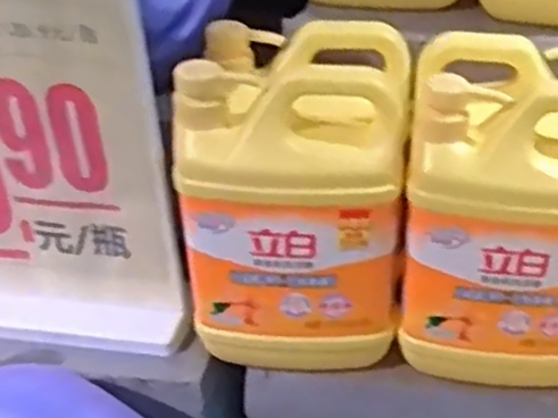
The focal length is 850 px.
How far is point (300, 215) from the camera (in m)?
0.54
